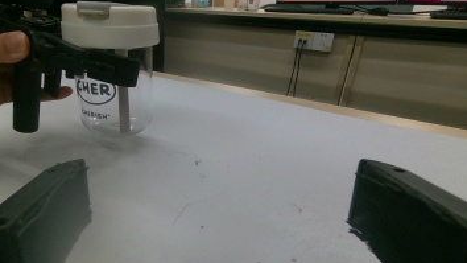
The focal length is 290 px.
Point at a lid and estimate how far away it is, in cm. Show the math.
Pixel: (102, 24)
Opposite edges: (61, 25), (157, 25)
Span in pixels = 157 − 61 = 96 px
True span ≈ 7.7 cm
Depth = focal length × true span / span in pixels = 290 × 7.7 / 96 = 23.3 cm
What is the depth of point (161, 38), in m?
1.428
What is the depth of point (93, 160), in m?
0.279
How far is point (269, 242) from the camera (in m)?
0.189
